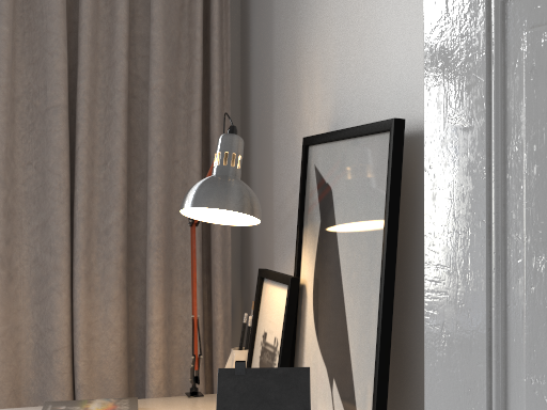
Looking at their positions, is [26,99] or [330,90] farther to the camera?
[26,99]

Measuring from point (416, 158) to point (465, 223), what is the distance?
498mm

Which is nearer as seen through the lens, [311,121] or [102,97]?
[311,121]

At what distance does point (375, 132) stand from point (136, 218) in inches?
45.6

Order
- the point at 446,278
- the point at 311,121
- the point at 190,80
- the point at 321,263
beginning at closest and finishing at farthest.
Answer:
the point at 446,278
the point at 321,263
the point at 311,121
the point at 190,80

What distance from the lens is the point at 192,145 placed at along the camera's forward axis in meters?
2.54

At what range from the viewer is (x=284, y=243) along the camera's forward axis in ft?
7.44

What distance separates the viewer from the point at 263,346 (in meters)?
2.04

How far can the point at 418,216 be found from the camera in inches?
59.3

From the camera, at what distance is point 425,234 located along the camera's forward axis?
1097 mm

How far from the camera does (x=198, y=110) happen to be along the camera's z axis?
2.54m

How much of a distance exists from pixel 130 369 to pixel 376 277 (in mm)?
1207

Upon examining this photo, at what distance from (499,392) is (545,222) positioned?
0.64ft

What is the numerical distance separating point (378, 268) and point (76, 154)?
119 cm

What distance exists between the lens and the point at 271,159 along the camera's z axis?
238 centimetres

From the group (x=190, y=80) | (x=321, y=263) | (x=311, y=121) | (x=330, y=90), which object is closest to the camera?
(x=321, y=263)

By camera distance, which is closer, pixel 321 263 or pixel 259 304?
pixel 321 263

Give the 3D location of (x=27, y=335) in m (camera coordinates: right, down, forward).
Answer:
(-0.62, 0.33, 2.44)

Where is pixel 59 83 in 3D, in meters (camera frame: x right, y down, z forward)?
(-0.54, -0.31, 2.44)

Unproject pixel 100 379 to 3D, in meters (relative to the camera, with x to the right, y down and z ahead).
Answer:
(-0.44, 0.44, 2.46)

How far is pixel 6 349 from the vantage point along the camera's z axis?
2388 mm

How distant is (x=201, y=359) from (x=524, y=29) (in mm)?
1738

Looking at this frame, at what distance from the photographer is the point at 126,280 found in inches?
98.8
